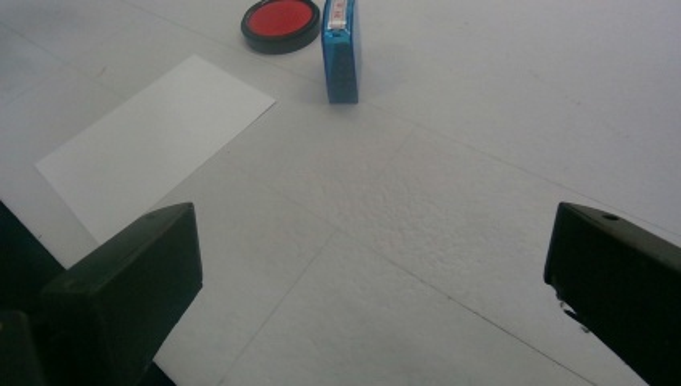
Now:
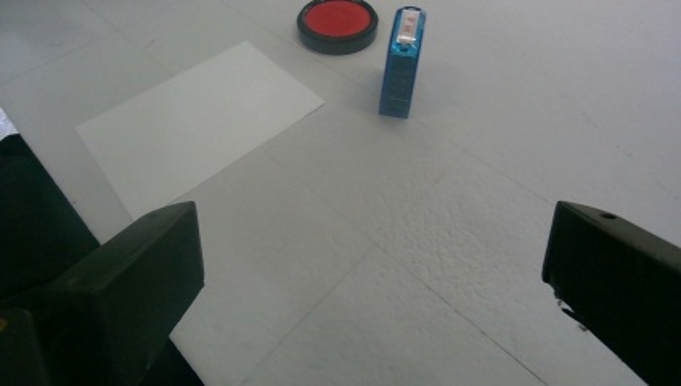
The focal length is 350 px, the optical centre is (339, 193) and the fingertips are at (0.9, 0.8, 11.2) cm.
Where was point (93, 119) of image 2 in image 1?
[52, 154]
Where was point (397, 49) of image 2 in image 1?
[329, 35]
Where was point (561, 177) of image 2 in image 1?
[513, 136]
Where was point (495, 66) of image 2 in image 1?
[439, 39]
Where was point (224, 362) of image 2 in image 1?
[199, 366]
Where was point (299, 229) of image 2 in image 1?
[261, 226]
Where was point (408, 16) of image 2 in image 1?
[337, 2]
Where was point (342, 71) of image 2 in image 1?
[290, 68]
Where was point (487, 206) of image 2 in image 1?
[443, 175]
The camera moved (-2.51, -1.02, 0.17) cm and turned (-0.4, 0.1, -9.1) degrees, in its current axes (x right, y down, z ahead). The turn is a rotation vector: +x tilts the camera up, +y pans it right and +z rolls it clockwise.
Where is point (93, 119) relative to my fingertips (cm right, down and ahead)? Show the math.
In image 1: (52, 154)
Lens distortion: small
Corrected for the turn = (52, 154) rotated by (0.4, -0.1, 9.1) degrees = (61, 106)
Parallax in x = 61 - 93 = -32 px
Pixels from centre = 61 - 339 = -278 px
Depth = (focal length · move right - pixels from centre · move ahead) / parallax = (350 · (-2.51) - (-278) · 0.17) / (-32) = (-878.5 - (-47.26)) / (-32) = -831.24 / (-32) = 26.0 cm
Right of the camera ≈ -18.4 cm
Down from the camera ≈ -5.6 cm
From the fingertips = (right, down, depth) - fingertips = (-18.4, -5.6, 26.0) - (0.9, 0.8, 11.2) = (-19.3, -6.4, 14.8) cm
If I closed now, would that point be between the fingertips? no
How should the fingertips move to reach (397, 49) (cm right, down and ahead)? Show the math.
In image 1: (329, 35)
Lens distortion: small
Corrected for the turn = (329, 35) rotated by (0.4, -0.1, 9.1) degrees = (354, 32)
Parallax in x = 354 - 397 = -43 px
Pixels from centre = 354 - 339 = 15 px
Depth = (focal length · move right - pixels from centre · move ahead) / parallax = (350 · (-2.51) - 15 · 0.17) / (-43) = (-878.5 - 2.55) / (-43) = -881.05 / (-43) = 20.5 cm
Right of the camera = (x - centre x) · depth / focal length = (397 - 339) · 20.5 / 350 = 3.4 cm
Down from the camera = (y - centre y) · depth / focal length = (49 - 193) · 20.5 / 350 = -8.4 cm
From the fingertips = (right, down, depth) - fingertips = (3.4, -8.4, 20.5) - (0.9, 0.8, 11.2) = (2.5, -9.2, 9.3) cm
If I closed now, would that point be between the fingertips? no
